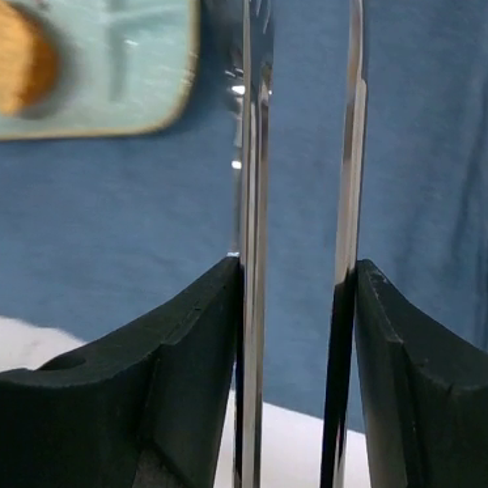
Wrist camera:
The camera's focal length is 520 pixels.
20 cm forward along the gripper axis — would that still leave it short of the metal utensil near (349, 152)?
No.
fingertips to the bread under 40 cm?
Yes.
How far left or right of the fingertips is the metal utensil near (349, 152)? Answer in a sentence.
That's 2.1 cm right.
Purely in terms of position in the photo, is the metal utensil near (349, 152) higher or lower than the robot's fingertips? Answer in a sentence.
In the photo, the metal utensil near (349, 152) appears higher than the robot's fingertips.
